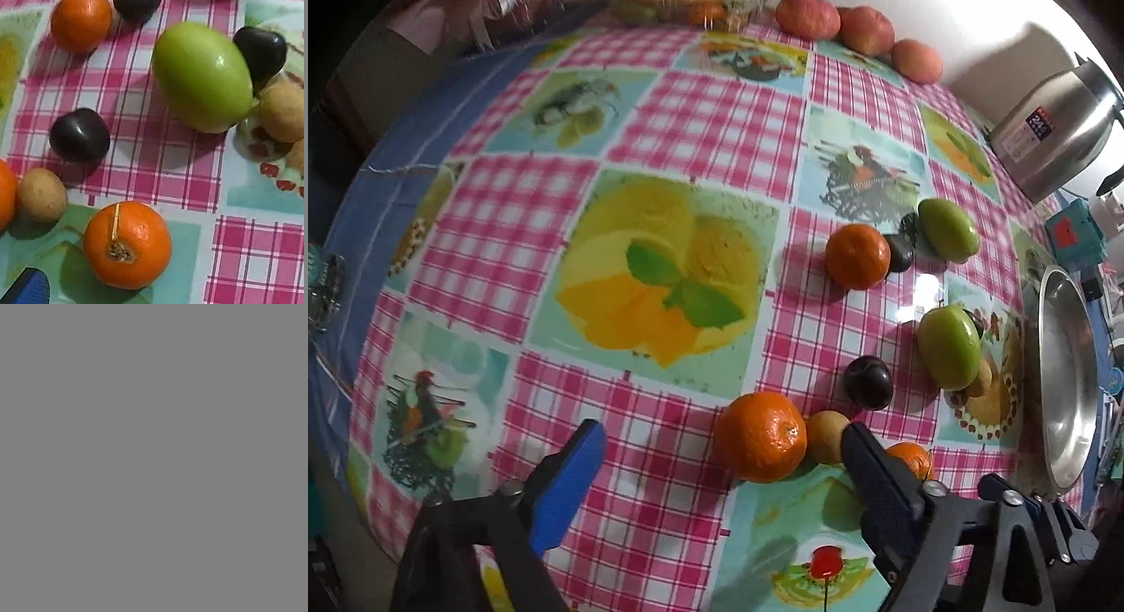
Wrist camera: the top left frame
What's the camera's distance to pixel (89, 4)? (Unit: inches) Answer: 5.9 inches
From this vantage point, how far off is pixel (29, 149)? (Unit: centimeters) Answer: 17.1 centimeters
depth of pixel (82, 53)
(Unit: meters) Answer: 0.178 meters
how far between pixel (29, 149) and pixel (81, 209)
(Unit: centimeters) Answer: 5.0 centimeters
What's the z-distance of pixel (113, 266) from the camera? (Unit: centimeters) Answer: 11.3 centimeters
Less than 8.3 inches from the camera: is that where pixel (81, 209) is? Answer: yes
